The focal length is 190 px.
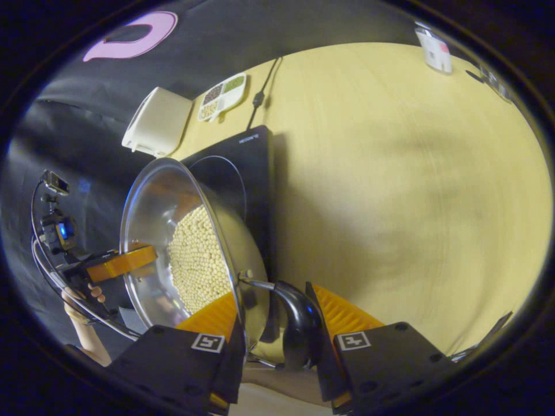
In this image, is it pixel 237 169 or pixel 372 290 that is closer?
pixel 372 290

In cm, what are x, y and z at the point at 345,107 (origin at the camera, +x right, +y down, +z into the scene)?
(11.1, -18.8, 24.9)

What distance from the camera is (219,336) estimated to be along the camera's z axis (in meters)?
0.062

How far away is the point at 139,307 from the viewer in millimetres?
208

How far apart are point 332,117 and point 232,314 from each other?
0.315m

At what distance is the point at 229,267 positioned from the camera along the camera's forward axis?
4.01 inches

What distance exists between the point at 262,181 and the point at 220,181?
0.082 m

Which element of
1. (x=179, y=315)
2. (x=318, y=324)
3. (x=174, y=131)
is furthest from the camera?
(x=174, y=131)

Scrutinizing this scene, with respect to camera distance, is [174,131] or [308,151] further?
[174,131]

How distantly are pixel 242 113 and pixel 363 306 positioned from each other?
1.533ft

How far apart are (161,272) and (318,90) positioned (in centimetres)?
47.2

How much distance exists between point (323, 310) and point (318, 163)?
225mm

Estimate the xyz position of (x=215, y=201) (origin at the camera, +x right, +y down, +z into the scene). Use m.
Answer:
(-0.046, -0.005, 0.132)

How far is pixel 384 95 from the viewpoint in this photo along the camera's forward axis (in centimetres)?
21.5

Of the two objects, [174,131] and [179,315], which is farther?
[174,131]

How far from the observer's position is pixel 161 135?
0.412 m

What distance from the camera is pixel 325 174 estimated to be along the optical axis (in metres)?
0.255

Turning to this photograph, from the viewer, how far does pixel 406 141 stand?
198 mm

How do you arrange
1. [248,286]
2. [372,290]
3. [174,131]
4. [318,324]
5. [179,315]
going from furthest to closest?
[174,131] > [179,315] > [372,290] > [248,286] > [318,324]

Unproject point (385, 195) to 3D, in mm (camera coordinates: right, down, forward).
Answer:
(137, -19, 206)

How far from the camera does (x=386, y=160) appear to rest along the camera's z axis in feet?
0.693

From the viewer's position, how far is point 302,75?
0.301 m

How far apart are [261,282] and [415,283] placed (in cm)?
19.9
